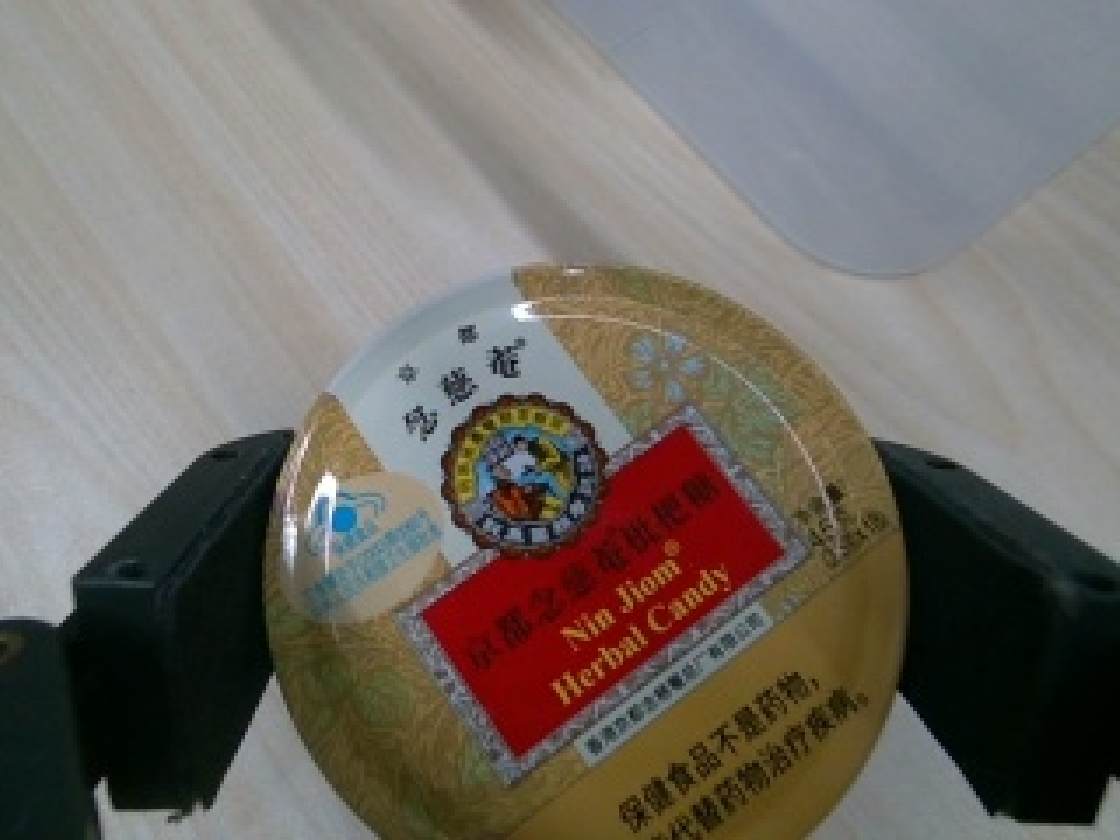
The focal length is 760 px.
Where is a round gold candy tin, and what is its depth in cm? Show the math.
Location: (589, 565)
Edges: (271, 551), (901, 551)
Apparent size = 901 - 271 = 630 px
Physical size ~ 5.9 cm
Depth = focal length * physical size / apparent size = 760 * 5.9 / 630 = 7.1 cm
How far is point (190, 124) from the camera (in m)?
0.184
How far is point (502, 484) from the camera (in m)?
0.073
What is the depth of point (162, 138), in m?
0.183
